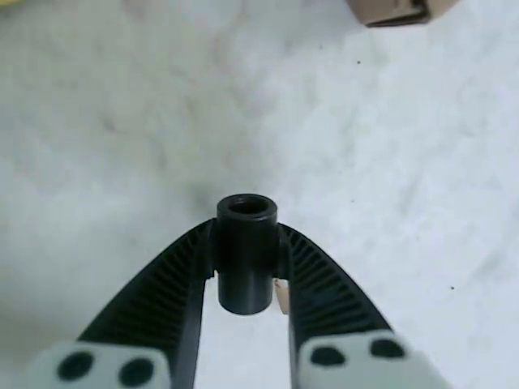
From the image, the width of the black cylindrical sleeve is estimated at 2 centimeters.
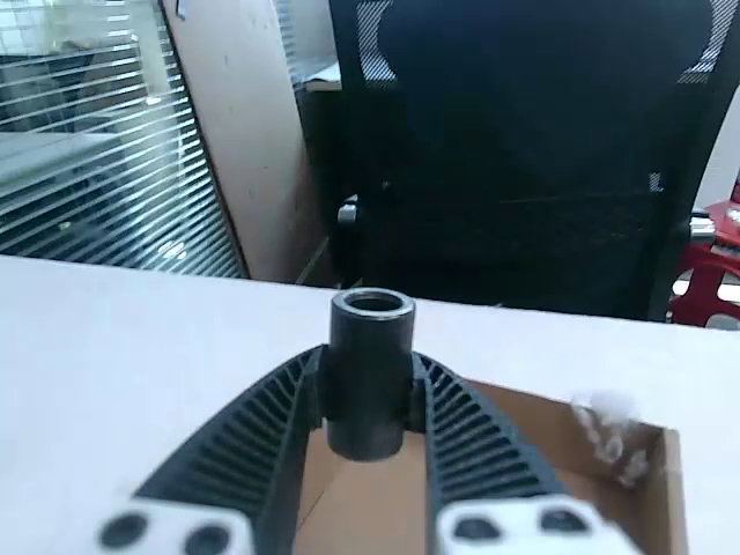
From the image, the width of the black sleeve is estimated at 2 centimeters.
